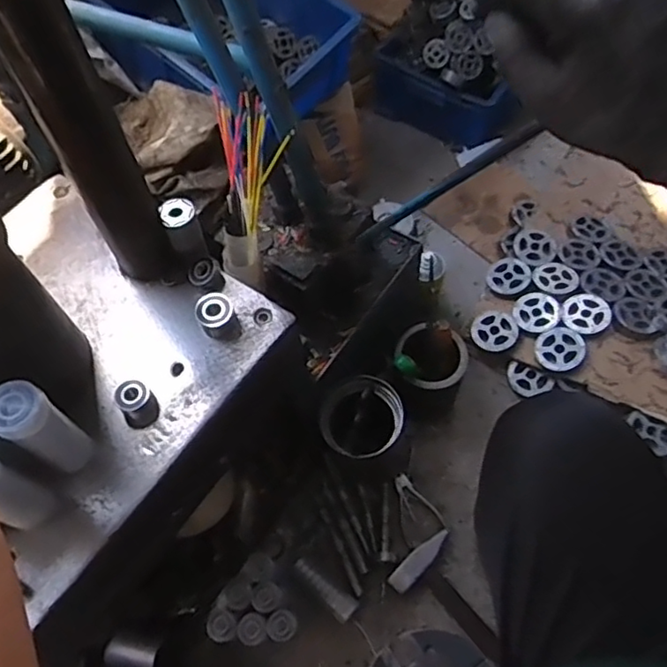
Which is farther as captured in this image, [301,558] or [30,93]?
[301,558]

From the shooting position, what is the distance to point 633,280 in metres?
1.066

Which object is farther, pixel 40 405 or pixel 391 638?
pixel 391 638

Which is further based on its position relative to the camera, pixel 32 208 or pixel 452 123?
pixel 452 123

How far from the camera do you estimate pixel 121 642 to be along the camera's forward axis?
824mm

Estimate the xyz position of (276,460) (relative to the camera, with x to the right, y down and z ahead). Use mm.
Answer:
(-80, 178, 846)

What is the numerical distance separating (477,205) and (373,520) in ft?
2.277

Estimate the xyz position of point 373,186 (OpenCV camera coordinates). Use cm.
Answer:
(8.7, -32.0, 132.4)

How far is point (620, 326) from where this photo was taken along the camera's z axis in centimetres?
101.6

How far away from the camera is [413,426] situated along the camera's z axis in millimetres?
1030

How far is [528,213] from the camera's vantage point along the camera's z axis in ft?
3.878

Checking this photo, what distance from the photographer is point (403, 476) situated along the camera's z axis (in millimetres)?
982

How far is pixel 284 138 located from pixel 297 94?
18.94 inches

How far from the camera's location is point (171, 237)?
0.633 m

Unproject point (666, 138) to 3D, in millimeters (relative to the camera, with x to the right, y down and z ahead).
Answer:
(181, -106, 333)

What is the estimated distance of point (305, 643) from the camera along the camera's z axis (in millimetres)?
869

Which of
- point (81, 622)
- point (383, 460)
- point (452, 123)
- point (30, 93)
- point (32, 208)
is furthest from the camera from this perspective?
point (452, 123)

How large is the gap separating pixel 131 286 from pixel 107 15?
1.038 feet

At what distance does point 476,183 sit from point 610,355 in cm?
48.2

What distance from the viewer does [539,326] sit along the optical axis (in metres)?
1.037

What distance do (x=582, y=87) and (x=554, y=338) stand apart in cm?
73.5

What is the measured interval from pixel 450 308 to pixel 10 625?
3.266 feet

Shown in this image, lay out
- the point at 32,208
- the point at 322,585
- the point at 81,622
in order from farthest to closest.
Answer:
the point at 322,585 → the point at 81,622 → the point at 32,208
